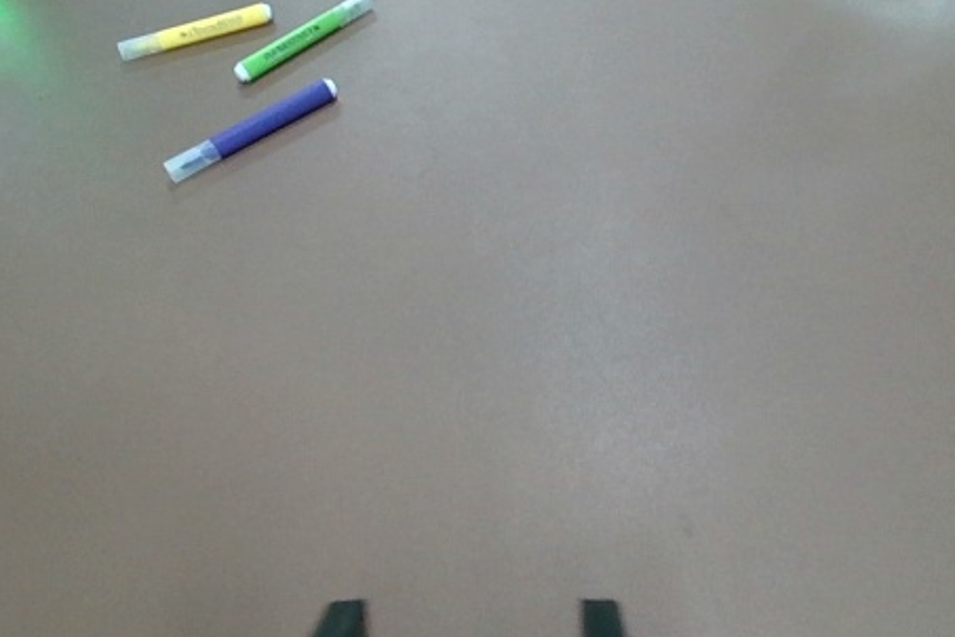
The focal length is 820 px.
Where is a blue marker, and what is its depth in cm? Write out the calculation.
Pixel: (321, 91)
Edge pixels: (169, 173), (333, 86)
Apparent size = sqrt((333 - 169)^2 + (173 - 86)^2) = 186 px
True size: about 12.8 cm
Depth = focal length * true size / apparent size = 820 * 12.8 / 186 = 56.4 cm
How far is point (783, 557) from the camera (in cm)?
31.1
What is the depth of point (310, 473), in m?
0.37
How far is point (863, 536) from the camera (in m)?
0.31
